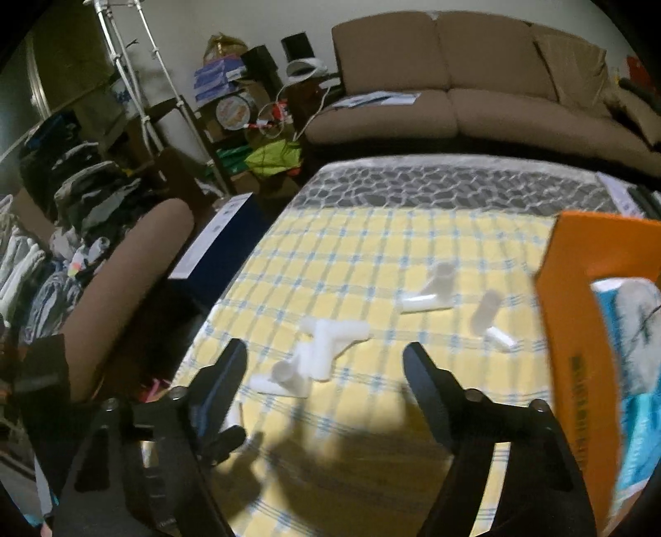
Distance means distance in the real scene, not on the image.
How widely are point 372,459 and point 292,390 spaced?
0.274 feet

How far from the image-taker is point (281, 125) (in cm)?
102.5

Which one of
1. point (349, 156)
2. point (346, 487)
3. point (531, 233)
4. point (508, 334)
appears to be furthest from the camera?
point (349, 156)

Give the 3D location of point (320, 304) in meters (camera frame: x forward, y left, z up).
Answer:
(0.265, 0.004, -0.031)

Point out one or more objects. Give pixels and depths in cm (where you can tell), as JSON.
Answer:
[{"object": "orange box", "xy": [578, 331]}, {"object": "armchair", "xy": [124, 281], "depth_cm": 52.7}, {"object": "brown sofa", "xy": [475, 95], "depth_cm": 75.5}]

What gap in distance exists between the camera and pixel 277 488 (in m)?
0.147

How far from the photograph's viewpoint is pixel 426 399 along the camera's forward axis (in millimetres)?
88

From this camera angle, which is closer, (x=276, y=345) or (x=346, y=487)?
(x=346, y=487)

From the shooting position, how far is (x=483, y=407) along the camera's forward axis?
6.6cm

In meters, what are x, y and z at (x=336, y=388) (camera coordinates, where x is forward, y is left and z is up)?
(0.197, -0.010, -0.094)

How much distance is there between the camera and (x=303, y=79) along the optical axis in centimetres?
89.8

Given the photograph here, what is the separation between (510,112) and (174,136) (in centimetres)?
170.9

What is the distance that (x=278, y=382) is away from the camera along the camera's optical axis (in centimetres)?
16.8

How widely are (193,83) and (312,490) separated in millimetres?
2043

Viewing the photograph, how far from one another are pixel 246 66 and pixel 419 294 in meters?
1.713

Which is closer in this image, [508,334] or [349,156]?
[508,334]

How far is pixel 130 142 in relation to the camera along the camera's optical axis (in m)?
0.699

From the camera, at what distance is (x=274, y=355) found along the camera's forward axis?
23.7cm
